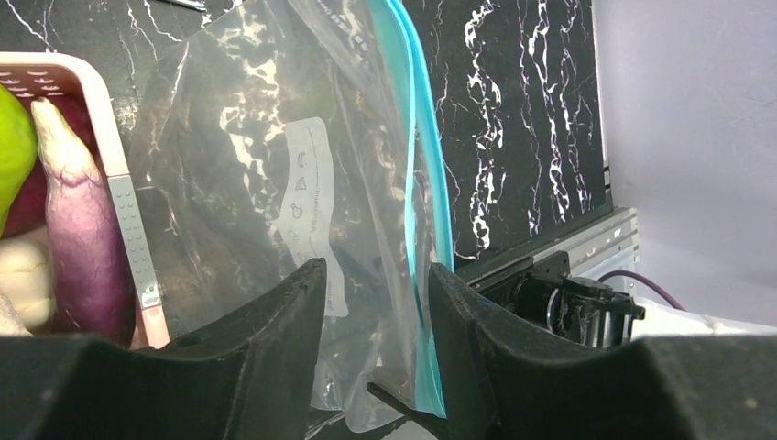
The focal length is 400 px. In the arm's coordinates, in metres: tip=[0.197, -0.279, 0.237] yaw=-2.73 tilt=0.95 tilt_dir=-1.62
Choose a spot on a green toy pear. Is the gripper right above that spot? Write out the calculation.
Green toy pear: at (23, 165)
Where the gripper would land: (240, 229)
Offset right in the image ≈ -0.123 m
Offset up in the image ≈ 0.043 m
Image right, in the arm's axes = (cos(yaw), sin(yaw)) = (cos(-2.73), sin(-2.73)) = (-0.916, -0.400)
Image up, in the arm's axes = (-sin(yaw), cos(yaw)) = (0.400, -0.916)
Move = offset right × image right + offset up × image up = -0.123 × (-0.916, -0.400) + 0.043 × (0.400, -0.916) = (0.130, 0.010) m
Target = tip + move = (0.197, -0.279) + (0.130, 0.010) = (0.327, -0.269) m
Length of the move = √(0.130² + 0.010²) = 0.130 m
Lined up (within 0.02 m)? 0.130 ≥ 0.02, so no
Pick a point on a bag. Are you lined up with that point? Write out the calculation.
Bag: at (284, 124)
Where the gripper would land: (240, 229)
Offset right in the image ≈ 0.041 m
Offset up in the image ≈ 0.093 m
Image right, in the arm's axes = (cos(yaw), sin(yaw)) = (cos(-2.73), sin(-2.73)) = (-0.916, -0.400)
Image up, in the arm's axes = (-sin(yaw), cos(yaw)) = (0.400, -0.916)
Move = offset right × image right + offset up × image up = 0.041 × (-0.916, -0.400) + 0.093 × (0.400, -0.916) = (0.000, -0.102) m
Target = tip + move = (0.197, -0.279) + (0.000, -0.102) = (0.197, -0.381) m
Length of the move = √(0.000² + (-0.102)²) = 0.102 m
Lined up (within 0.02 m)? 0.102 ≥ 0.02, so no
